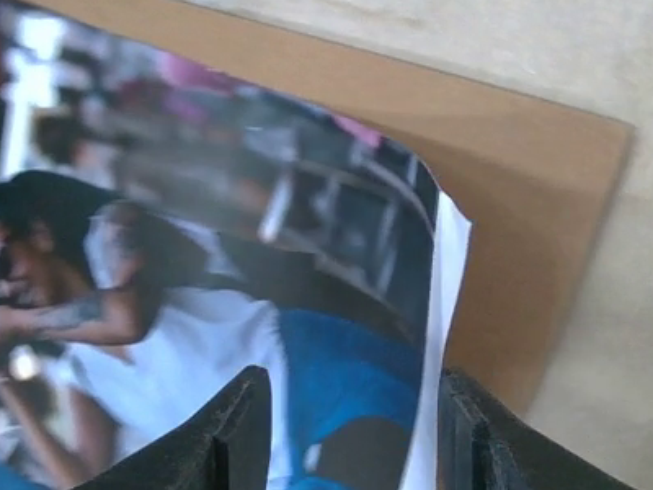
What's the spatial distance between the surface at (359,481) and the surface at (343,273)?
6.0 centimetres
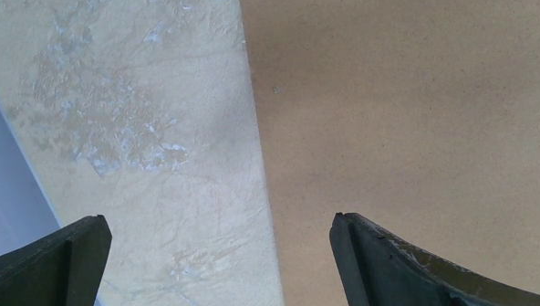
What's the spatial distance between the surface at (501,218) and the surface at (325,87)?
11.6 centimetres
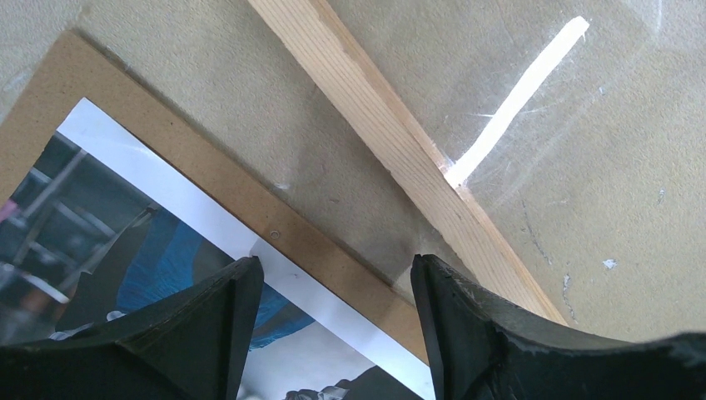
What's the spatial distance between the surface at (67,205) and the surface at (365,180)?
11.8 centimetres
